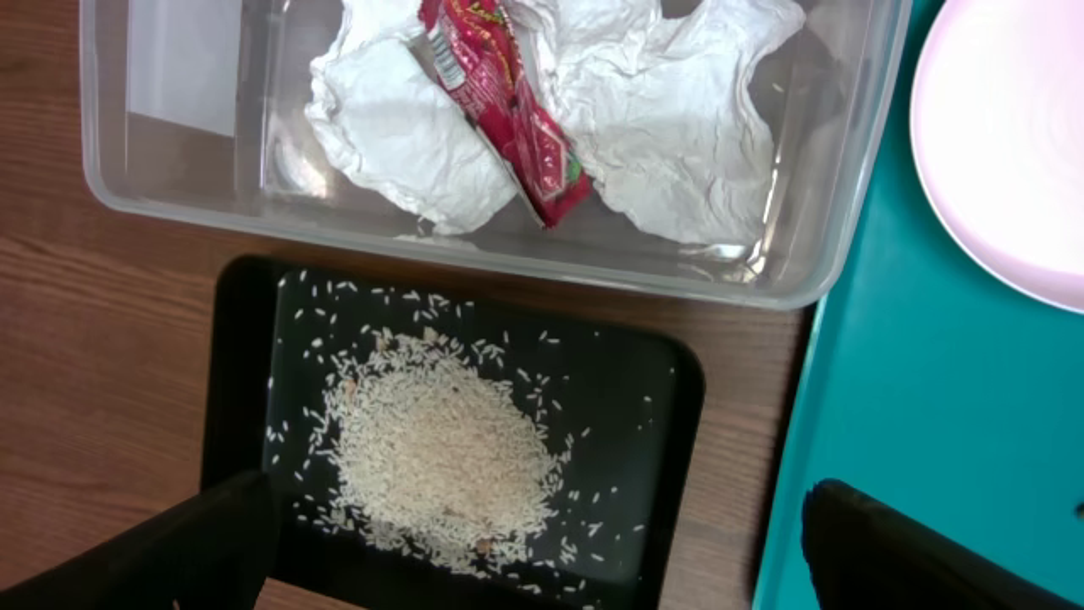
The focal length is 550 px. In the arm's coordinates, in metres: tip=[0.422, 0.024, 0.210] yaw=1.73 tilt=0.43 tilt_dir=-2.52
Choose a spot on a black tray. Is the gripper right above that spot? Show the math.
Black tray: pixel (622, 365)
Spot straight below the gripper: (618, 339)
Error right in the image ≈ 0.002 m
Error up in the image ≈ -0.013 m
Image right, in the arm's axes = (cos(yaw), sin(yaw)) = (cos(1.73), sin(1.73)) = (-0.159, 0.987)
Image up, in the arm's axes = (-sin(yaw), cos(yaw)) = (-0.987, -0.159)
Move = error right · image right + error up · image up = 0.002 · (-0.159, 0.987) + (-0.013) · (-0.987, -0.159) = (0.013, 0.004) m
Target = tip + move = (0.422, 0.024) + (0.013, 0.004) = (0.435, 0.028) m
Distance to move = √(0.013² + 0.004²) = 0.014 m
Lined up (within 0.02 m)? 0.014 < 0.02, so yes
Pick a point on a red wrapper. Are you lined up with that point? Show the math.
Red wrapper: pixel (476, 51)
Spot straight below the gripper: (618, 339)
Error right in the image ≈ -0.070 m
Error up in the image ≈ 0.145 m
Image right, in the arm's axes = (cos(yaw), sin(yaw)) = (cos(1.73), sin(1.73)) = (-0.159, 0.987)
Image up, in the arm's axes = (-sin(yaw), cos(yaw)) = (-0.987, -0.159)
Move = error right · image right + error up · image up = -0.070 · (-0.159, 0.987) + 0.145 · (-0.987, -0.159) = (-0.132, -0.092) m
Target = tip + move = (0.422, 0.024) + (-0.132, -0.092) = (0.290, -0.068) m
Distance to move = √((-0.132)² + (-0.092)²) = 0.161 m
Lined up (within 0.02 m)? 0.161 ≥ 0.02, so no
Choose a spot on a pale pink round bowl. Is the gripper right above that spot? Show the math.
Pale pink round bowl: pixel (1000, 77)
Spot straight below the gripper: (618, 339)
Error right in the image ≈ 0.170 m
Error up in the image ≈ 0.128 m
Image right, in the arm's axes = (cos(yaw), sin(yaw)) = (cos(1.73), sin(1.73)) = (-0.159, 0.987)
Image up, in the arm's axes = (-sin(yaw), cos(yaw)) = (-0.987, -0.159)
Move = error right · image right + error up · image up = 0.170 · (-0.159, 0.987) + 0.128 · (-0.987, -0.159) = (-0.153, 0.147) m
Target = tip + move = (0.422, 0.024) + (-0.153, 0.147) = (0.269, 0.171) m
Distance to move = √((-0.153)² + 0.147²) = 0.212 m
Lined up (within 0.02 m)? 0.212 ≥ 0.02, so no
